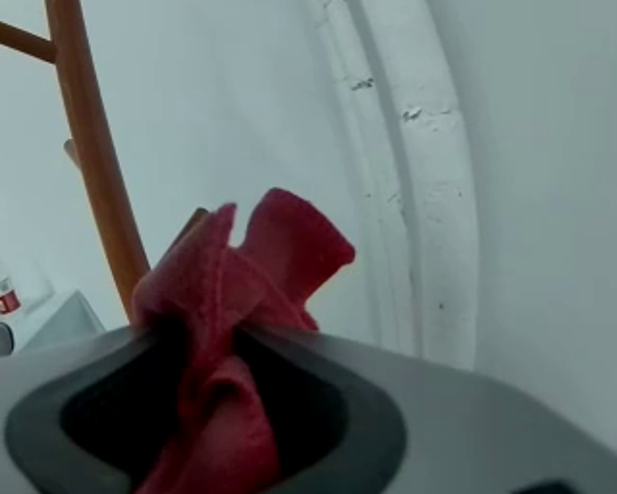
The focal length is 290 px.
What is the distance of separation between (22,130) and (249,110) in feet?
1.892

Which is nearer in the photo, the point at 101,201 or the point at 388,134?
the point at 101,201

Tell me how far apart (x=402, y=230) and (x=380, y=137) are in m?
0.148

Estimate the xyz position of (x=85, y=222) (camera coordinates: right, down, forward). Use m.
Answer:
(-0.524, -0.034, 0.567)

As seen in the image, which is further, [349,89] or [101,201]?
[349,89]

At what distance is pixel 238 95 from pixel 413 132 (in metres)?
0.412

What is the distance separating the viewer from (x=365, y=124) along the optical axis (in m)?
0.441

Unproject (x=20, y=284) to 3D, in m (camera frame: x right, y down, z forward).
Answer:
(-0.745, 0.153, 0.556)

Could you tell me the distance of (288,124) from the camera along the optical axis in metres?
0.651

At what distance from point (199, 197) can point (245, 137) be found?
180mm

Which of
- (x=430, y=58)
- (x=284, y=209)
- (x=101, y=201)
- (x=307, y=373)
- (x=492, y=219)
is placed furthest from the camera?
(x=492, y=219)

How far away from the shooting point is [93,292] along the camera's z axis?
0.630m

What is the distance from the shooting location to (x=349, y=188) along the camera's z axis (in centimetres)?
75.5

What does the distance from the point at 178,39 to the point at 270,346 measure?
695 mm

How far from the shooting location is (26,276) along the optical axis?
555 millimetres

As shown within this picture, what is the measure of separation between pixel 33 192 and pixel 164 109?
400 millimetres

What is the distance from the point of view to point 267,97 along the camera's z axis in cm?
61.4

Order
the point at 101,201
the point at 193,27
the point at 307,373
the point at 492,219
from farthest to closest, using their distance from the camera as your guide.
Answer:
the point at 193,27, the point at 492,219, the point at 101,201, the point at 307,373

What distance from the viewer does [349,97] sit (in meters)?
0.434

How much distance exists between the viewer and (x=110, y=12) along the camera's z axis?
0.421 metres

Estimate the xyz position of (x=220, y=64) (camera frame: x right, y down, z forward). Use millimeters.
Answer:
(-183, -410, 553)

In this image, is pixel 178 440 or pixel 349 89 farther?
pixel 349 89

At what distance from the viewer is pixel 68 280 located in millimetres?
598
